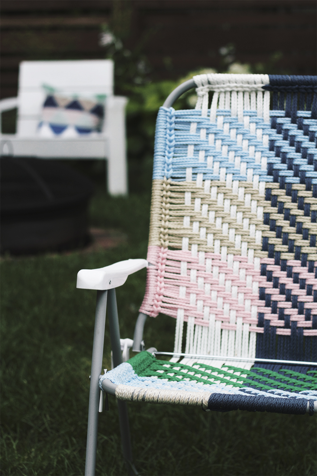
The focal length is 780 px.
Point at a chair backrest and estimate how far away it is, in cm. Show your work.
Location: (61, 81)
Edges: (19, 102), (112, 62)
Span in pixels = sqrt((112 - 19)^2 + (102 - 62)^2) = 101 px
True span: about 64.6 cm
Distance = focal length * true span / span in pixels = 780 * 64.6 / 101 = 498.9 cm
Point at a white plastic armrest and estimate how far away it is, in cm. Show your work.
Location: (109, 274)
Edges: (76, 286), (148, 263)
Span in pixels = sqrt((148 - 76)^2 + (286 - 263)^2) = 76 px
True span: about 15.0 cm
Distance = focal length * true span / span in pixels = 780 * 15.0 / 76 = 153.9 cm
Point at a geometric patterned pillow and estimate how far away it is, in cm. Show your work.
Location: (71, 115)
Edges: (41, 119), (103, 111)
Span in pixels = sqrt((103 - 41)^2 + (119 - 111)^2) = 63 px
True span: about 38.0 cm
Distance = focal length * true span / span in pixels = 780 * 38.0 / 63 = 470.5 cm
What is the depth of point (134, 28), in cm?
538.6
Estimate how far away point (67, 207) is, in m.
3.277
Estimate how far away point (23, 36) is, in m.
5.643
